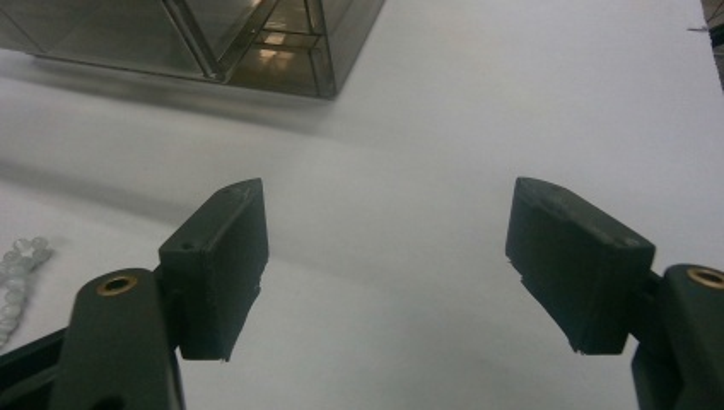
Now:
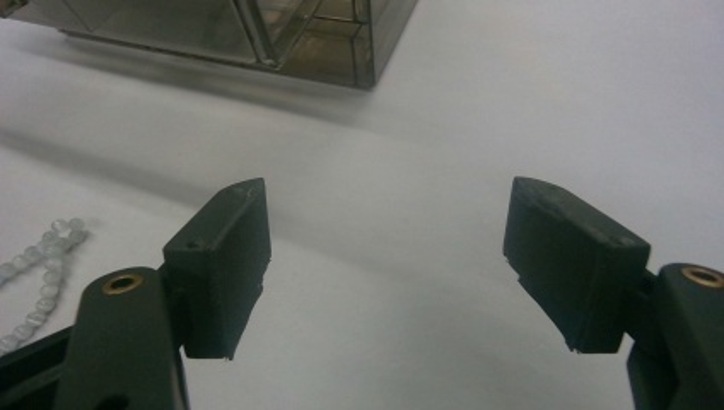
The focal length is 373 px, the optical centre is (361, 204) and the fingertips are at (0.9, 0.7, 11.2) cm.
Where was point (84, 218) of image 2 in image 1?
[48, 237]
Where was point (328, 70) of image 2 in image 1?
[291, 82]
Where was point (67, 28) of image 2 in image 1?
[26, 50]
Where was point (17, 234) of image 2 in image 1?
out of view
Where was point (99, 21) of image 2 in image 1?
[52, 42]
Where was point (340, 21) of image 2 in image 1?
[297, 33]
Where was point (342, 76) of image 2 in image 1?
[304, 86]
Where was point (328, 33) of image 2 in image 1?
[287, 45]
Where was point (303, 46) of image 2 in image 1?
[255, 60]
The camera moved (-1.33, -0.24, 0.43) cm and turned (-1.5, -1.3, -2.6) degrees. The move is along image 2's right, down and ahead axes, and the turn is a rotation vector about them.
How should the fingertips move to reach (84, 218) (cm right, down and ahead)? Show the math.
Match in image 1: (48, 237)
Lens distortion: small
With the camera's turn undone = (48, 237) rotated by (1.5, 1.3, 2.6) degrees = (62, 213)
Shift in x = 62 - 84 = -22 px
Pixels from centre = 62 - 361 = -299 px
Depth = (focal length * move right - pixels from centre * move ahead) / shift = (373 * (-1.33) - (-299) * 0.43) / (-22) = (-496.09 - (-128.57)) / (-22) = -367.52 / (-22) = 16.7 cm
Right of the camera = (x - centre x) * depth / focal length = (84 - 361) * 16.7 / 373 = -12.4 cm
Down from the camera = (y - centre y) * depth / focal length = (218 - 204) * 16.7 / 373 = 0.6 cm
Offset = (right, down, depth) - fingertips = (-12.4, 0.6, 16.7) - (0.9, 0.7, 11.2) = (-13.3, -0.1, 5.5) cm
Between the fingers? no
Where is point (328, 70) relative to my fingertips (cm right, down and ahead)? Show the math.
Match in image 1: (291, 82)
Lens distortion: small
With the camera's turn undone = (291, 82) rotated by (1.5, 1.3, 2.6) degrees = (305, 69)
Shift in x = 305 - 328 = -23 px
Pixels from centre = 305 - 361 = -56 px
Depth = (focal length * move right - pixels from centre * move ahead) / shift = (373 * (-1.33) - (-56) * 0.43) / (-23) = (-496.09 - (-24.08)) / (-23) = -472.01 / (-23) = 20.5 cm
Right of the camera = (x - centre x) * depth / focal length = (328 - 361) * 20.5 / 373 = -1.8 cm
Down from the camera = (y - centre y) * depth / focal length = (70 - 204) * 20.5 / 373 = -7.4 cm
Offset = (right, down, depth) - fingertips = (-1.8, -7.4, 20.5) - (0.9, 0.7, 11.2) = (-2.7, -8.1, 9.3) cm
Between the fingers? no
